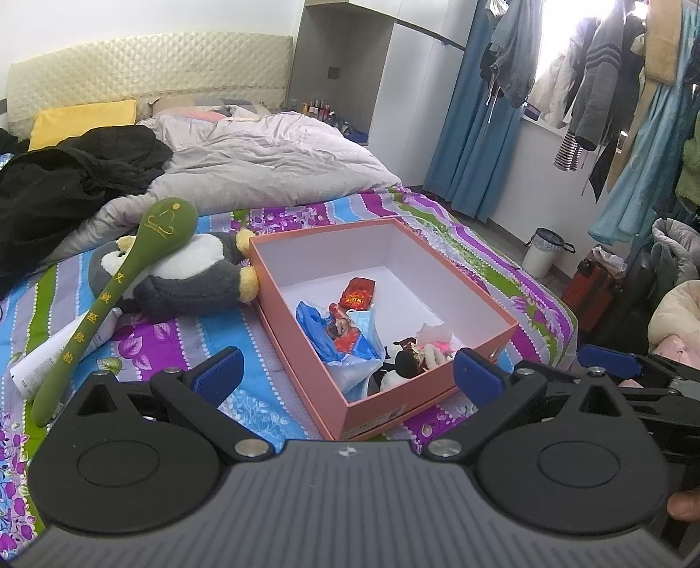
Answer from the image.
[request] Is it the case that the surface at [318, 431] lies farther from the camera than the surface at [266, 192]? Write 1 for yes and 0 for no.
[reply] 0
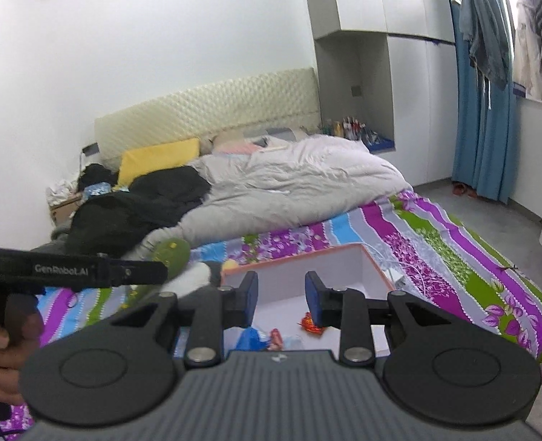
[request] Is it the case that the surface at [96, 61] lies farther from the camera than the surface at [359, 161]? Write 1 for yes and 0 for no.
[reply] 1
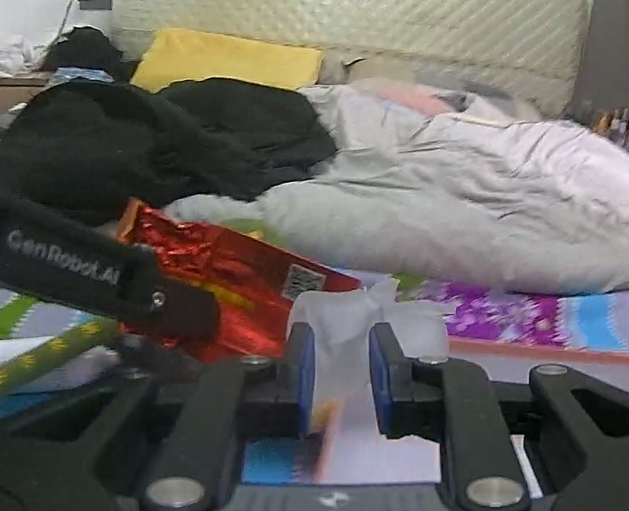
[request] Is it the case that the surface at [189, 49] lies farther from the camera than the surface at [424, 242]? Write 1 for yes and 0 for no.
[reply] 1
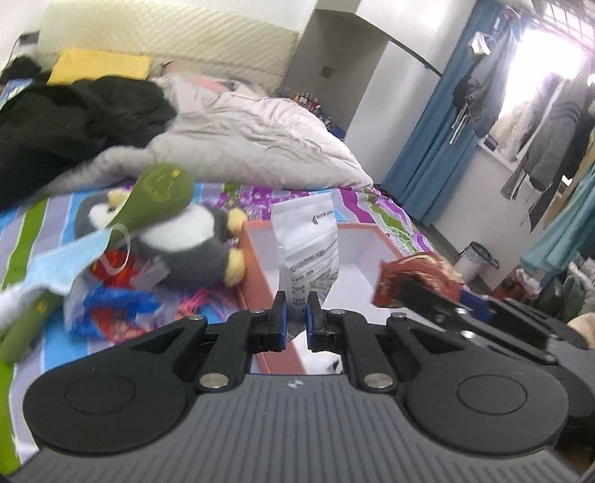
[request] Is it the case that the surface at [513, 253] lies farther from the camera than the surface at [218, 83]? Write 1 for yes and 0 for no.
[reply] 1
